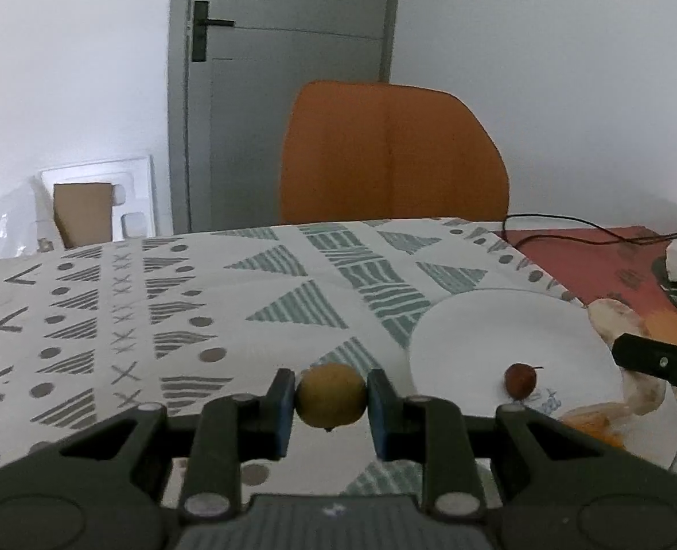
Measured in 3D, the distance from the point at x=88, y=393 to the small yellow-brown round fruit seen at x=330, y=395 is 197 mm.
With the segment seen at x=619, y=323 set to zero depth, the orange chair seen at x=389, y=154 sits at 577 mm.
The direct distance between the point at x=642, y=54 and the white plate seen at x=481, y=332 works out to 817 mm.
Relative to the camera, the white plate seen at x=481, y=332 sits at a depth of 314 mm.
From the viewpoint of this photo, the point at x=198, y=407 is 248 mm away.
How much farther the small red fruit seen at x=520, y=379 is than the small yellow-brown round fruit seen at x=330, y=395 from the camera: 141 mm.
Between the point at x=642, y=54 and the point at x=88, y=393, the greater distance from the camera belongs to the point at x=642, y=54.
